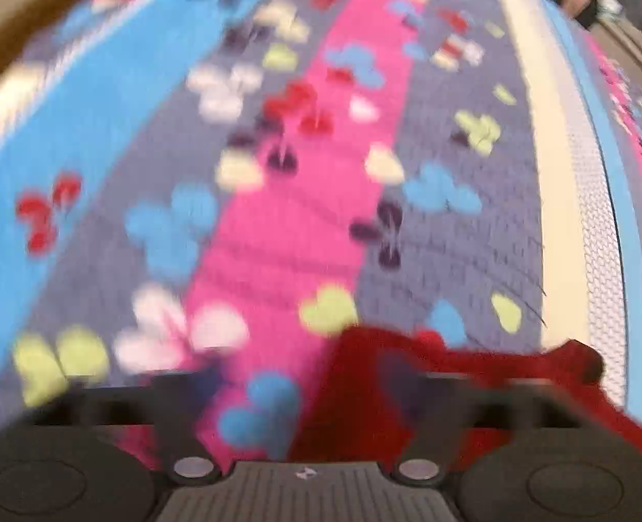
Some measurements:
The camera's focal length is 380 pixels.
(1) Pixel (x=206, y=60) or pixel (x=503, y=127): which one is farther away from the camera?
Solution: pixel (x=503, y=127)
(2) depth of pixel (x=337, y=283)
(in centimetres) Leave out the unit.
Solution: 28.9
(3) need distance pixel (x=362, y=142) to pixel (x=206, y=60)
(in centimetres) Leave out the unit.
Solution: 17.6
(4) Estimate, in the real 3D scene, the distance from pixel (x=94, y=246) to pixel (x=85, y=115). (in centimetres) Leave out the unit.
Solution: 12.6
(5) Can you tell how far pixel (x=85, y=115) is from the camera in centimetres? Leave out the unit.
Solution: 26.5
